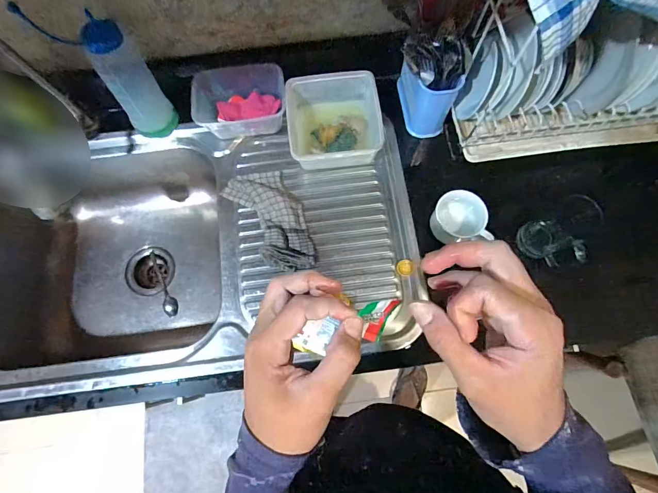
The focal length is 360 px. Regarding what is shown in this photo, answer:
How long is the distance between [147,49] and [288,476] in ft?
2.363

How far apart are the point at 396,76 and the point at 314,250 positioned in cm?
39.9

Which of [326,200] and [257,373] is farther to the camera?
[326,200]

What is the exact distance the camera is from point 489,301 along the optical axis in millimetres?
220

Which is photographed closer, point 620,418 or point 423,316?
point 423,316

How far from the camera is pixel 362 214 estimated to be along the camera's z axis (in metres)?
0.708

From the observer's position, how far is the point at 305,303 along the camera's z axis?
252 millimetres

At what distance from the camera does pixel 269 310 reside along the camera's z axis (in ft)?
0.915

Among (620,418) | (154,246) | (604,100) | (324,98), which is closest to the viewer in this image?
(604,100)

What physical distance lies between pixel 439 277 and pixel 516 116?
50.4 cm

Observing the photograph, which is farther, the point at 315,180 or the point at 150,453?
the point at 150,453

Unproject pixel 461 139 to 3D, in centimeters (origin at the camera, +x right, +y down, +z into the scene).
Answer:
(25.1, -20.3, 68.9)

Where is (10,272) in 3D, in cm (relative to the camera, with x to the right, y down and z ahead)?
(-63.2, 5.2, 72.0)

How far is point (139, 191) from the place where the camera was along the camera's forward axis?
96.2 centimetres

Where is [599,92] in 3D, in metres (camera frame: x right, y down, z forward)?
(0.448, -0.255, 0.600)

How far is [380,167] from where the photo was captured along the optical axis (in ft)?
2.349

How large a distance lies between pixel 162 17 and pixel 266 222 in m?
0.394

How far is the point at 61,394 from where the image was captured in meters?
0.607

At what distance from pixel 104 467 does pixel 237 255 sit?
1.858 metres

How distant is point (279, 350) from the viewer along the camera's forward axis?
25.0cm

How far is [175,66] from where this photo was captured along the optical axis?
2.272ft

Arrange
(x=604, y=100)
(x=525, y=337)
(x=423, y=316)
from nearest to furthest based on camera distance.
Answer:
(x=525, y=337) < (x=423, y=316) < (x=604, y=100)

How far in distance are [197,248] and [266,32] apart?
1.623ft
